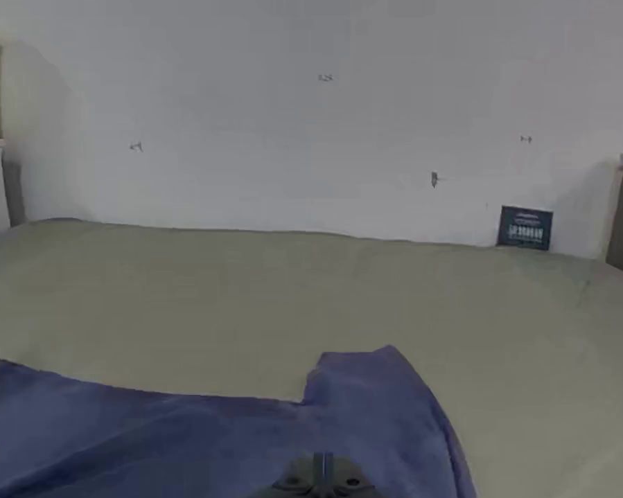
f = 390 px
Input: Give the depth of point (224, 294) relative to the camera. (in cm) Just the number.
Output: 72.3
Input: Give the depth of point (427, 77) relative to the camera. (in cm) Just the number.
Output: 104.4
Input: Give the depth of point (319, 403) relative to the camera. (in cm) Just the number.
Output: 42.0
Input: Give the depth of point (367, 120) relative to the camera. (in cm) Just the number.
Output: 110.9
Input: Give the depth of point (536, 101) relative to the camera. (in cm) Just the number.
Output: 100.3
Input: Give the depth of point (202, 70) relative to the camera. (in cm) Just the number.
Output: 113.4
